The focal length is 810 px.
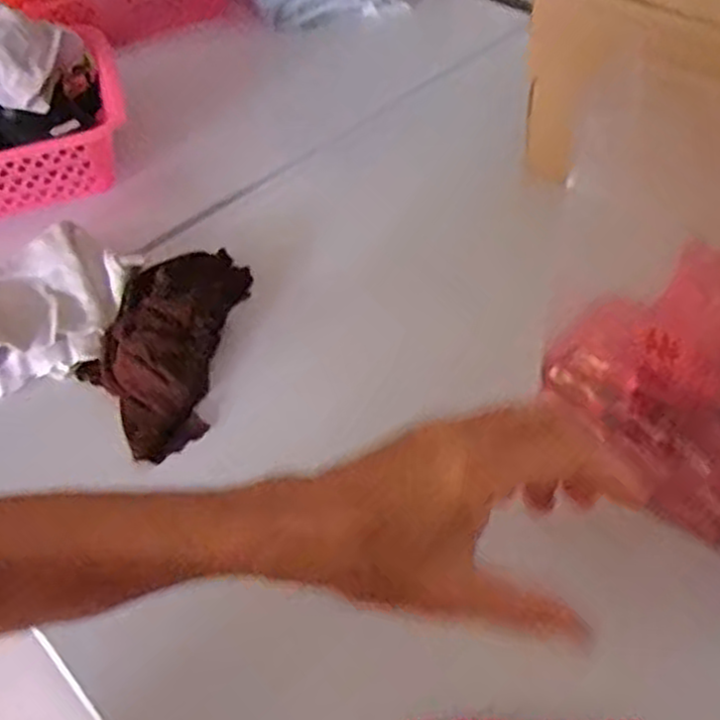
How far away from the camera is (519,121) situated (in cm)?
65.9

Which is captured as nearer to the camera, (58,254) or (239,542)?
(239,542)

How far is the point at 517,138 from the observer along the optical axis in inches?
26.05

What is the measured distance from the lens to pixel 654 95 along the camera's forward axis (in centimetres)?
57.1

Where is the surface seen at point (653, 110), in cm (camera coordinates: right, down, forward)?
(20.8, -17.7, 57.6)

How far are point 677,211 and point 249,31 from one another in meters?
0.559

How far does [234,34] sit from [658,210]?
554mm

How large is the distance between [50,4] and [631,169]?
2.140ft

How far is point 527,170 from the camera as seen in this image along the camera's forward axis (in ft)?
2.147

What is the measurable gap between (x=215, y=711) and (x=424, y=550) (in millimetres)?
245

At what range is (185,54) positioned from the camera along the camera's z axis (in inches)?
35.90

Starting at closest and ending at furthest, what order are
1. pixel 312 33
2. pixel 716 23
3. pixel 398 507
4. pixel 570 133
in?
pixel 398 507
pixel 716 23
pixel 570 133
pixel 312 33

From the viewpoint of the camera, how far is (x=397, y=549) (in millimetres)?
301

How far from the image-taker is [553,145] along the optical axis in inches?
25.03

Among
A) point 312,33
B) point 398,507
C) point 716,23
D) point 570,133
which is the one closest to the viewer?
point 398,507

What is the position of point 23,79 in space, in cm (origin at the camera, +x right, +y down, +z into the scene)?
(-29.8, -24.8, 70.1)

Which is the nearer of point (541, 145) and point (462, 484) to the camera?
point (462, 484)

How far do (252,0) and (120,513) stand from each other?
2.409ft

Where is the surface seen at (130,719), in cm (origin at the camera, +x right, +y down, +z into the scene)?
(-12.9, 20.2, 46.4)

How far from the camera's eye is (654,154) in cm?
58.5

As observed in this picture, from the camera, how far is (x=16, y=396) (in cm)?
58.5

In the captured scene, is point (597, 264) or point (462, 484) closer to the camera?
point (462, 484)

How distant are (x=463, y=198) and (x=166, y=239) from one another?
0.254 m
